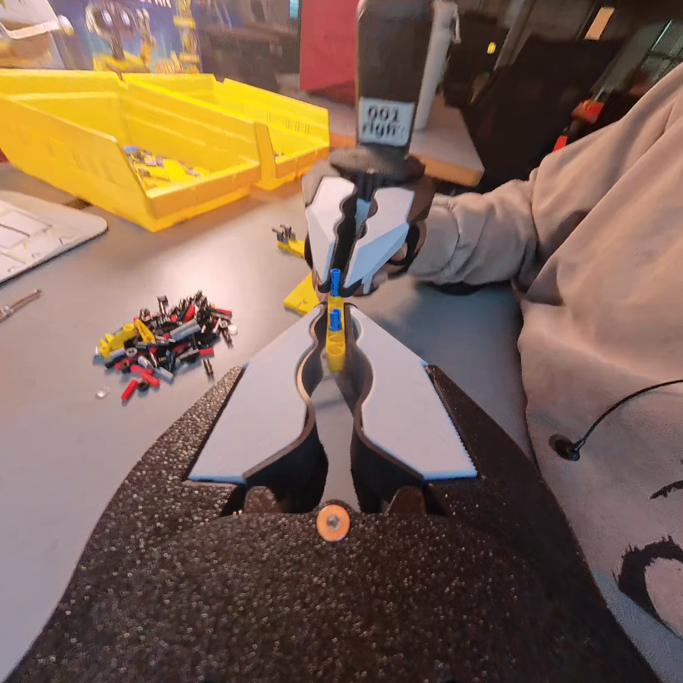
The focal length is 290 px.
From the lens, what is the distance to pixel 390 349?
0.344 feet

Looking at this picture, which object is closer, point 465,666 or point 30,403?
point 465,666

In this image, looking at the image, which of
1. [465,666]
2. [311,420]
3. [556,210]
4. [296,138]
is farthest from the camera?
[296,138]

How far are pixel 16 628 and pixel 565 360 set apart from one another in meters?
0.355

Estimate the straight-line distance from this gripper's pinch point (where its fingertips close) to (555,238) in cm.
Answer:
31.1

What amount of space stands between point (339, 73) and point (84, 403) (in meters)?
1.069

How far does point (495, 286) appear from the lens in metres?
0.414

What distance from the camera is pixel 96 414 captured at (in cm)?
20.0

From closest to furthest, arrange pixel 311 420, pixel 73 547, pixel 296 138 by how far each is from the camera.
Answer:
pixel 311 420, pixel 73 547, pixel 296 138

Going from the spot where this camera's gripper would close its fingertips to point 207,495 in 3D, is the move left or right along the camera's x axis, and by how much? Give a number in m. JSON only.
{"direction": "left", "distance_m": 0.028}

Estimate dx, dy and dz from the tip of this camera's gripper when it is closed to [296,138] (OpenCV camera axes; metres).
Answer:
(-0.095, -0.415, 0.454)

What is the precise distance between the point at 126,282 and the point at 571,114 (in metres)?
1.203

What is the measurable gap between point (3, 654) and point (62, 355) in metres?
0.177

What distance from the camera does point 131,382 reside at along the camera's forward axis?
0.216 m

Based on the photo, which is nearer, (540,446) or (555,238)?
(540,446)

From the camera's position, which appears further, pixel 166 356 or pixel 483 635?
pixel 166 356

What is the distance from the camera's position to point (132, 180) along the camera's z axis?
307 mm

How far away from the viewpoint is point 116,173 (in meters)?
0.312

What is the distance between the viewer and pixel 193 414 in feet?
0.257

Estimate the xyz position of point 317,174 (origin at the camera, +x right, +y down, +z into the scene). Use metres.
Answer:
(-0.017, -0.119, 0.204)

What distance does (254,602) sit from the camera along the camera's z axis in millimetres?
43

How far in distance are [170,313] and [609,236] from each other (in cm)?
37.8

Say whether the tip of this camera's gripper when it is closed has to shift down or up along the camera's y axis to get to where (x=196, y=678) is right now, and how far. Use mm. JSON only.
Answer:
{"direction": "down", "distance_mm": 57}

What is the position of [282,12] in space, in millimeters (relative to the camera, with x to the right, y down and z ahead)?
(-181, -1008, 879)

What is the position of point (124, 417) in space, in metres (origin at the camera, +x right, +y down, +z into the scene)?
(-0.153, 0.054, 0.202)

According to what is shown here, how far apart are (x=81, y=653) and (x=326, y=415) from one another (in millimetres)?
194

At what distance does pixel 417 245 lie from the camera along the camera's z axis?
0.742ft
